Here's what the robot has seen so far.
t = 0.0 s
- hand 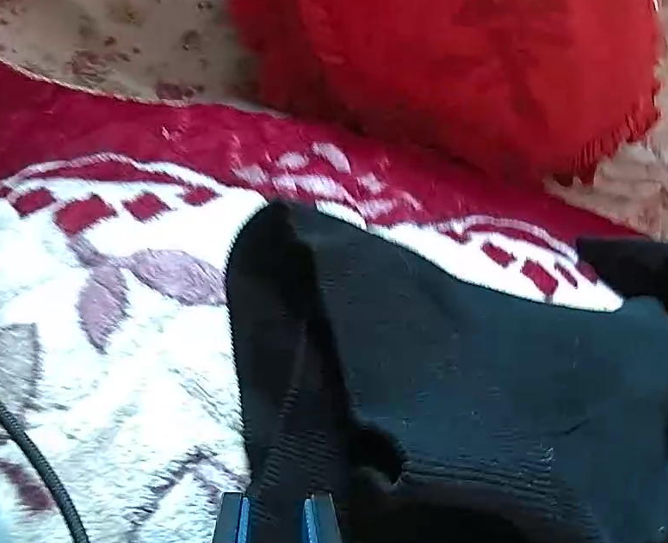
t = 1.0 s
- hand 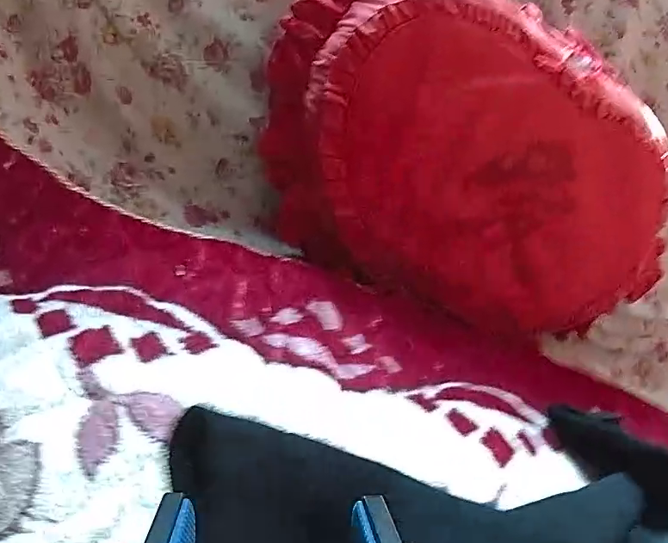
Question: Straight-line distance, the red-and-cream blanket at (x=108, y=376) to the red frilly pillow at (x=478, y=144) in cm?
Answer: 30.4

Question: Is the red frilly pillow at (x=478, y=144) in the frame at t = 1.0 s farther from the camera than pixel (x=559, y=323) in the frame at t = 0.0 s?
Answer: yes

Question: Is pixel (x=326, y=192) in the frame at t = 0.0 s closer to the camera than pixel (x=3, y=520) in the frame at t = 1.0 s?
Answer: no

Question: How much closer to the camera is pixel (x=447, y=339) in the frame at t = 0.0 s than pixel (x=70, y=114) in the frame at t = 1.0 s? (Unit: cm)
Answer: 25.7

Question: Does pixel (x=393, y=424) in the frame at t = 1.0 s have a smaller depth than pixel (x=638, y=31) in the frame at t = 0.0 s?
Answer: yes

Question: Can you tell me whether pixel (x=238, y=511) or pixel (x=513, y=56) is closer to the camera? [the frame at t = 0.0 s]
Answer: pixel (x=238, y=511)

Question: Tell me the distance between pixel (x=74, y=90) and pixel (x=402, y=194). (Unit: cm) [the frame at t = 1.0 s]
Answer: 29.6

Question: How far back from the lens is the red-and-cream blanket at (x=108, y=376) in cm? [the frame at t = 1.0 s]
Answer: 25.2

